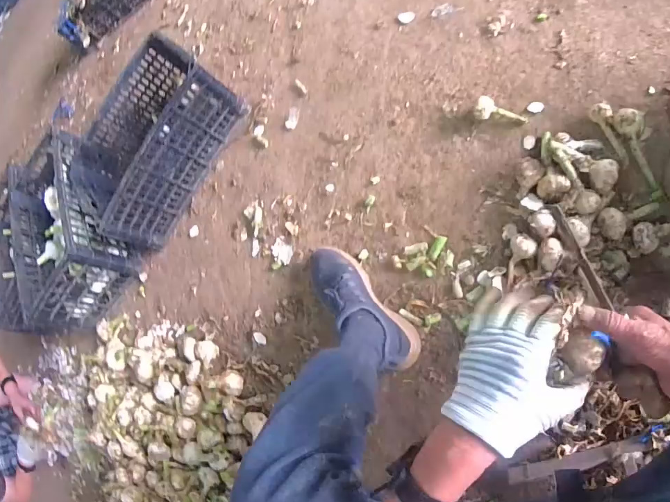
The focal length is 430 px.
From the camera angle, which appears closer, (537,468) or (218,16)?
(537,468)

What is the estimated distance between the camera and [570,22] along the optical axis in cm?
72.1

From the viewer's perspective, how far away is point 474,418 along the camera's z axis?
30.4 centimetres

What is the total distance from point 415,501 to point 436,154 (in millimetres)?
654

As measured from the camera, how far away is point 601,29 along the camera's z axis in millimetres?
691

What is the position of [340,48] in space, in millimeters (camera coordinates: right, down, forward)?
(-10, -484, 955)

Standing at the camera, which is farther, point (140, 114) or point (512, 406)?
point (140, 114)

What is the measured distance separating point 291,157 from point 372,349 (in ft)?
1.62

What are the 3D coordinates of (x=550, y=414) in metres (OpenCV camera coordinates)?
(0.166, 0.137, 0.295)

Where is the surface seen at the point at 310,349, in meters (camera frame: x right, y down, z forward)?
(-0.055, 0.195, 0.842)

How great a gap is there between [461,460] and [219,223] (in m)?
0.83

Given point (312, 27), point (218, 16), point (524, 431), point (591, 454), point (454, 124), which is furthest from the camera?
point (218, 16)

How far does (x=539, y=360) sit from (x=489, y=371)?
1.65 inches

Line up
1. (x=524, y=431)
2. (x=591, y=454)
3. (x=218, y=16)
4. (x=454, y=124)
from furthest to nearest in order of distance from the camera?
(x=218, y=16) → (x=454, y=124) → (x=591, y=454) → (x=524, y=431)

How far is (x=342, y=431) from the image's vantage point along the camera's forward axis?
47.1cm

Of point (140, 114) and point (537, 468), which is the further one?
point (140, 114)

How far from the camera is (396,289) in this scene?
0.79 meters

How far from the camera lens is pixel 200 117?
3.074 feet

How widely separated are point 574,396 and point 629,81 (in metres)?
0.69

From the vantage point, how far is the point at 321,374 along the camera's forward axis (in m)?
0.52

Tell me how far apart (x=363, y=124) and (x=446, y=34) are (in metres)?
0.28

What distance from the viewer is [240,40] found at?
3.656ft

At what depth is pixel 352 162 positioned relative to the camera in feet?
2.88
